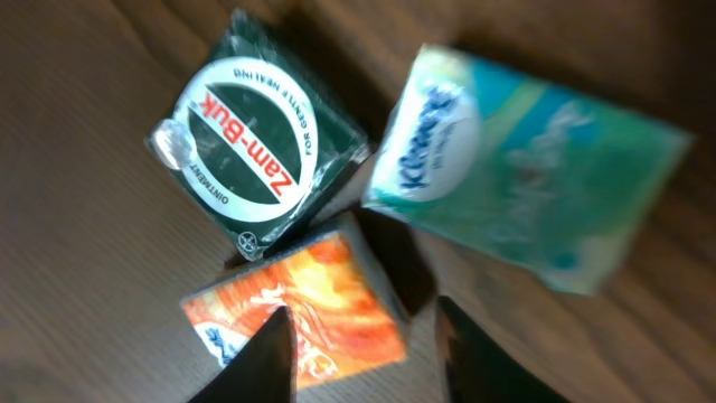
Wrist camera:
Input: Need the teal packet at pixel 523,168's length. Give it in cm. A rough figure will do.
Output: About 7 cm
Input: Looking at the teal packet at pixel 523,168, how wide is it? Give it in cm. A rough figure will do.
Output: About 5 cm
